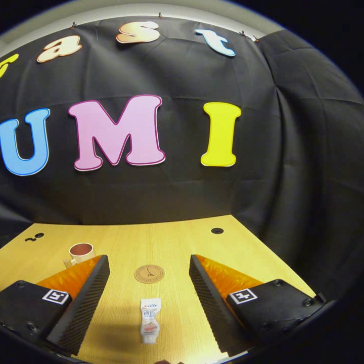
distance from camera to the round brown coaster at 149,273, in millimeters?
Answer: 410
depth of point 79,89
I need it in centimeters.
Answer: 44.4
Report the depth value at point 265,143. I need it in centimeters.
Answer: 71.3
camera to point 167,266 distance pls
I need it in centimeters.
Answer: 44.9
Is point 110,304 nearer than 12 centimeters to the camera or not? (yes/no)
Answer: no
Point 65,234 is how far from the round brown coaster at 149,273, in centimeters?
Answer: 45.9
